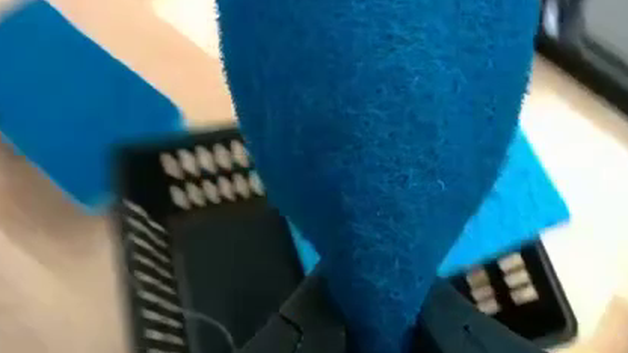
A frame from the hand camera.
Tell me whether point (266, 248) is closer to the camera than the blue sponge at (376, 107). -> No.
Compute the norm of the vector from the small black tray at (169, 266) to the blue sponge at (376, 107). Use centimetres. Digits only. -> 16.9
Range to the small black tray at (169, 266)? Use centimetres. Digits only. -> 21.5
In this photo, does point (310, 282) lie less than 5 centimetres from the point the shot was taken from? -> No.
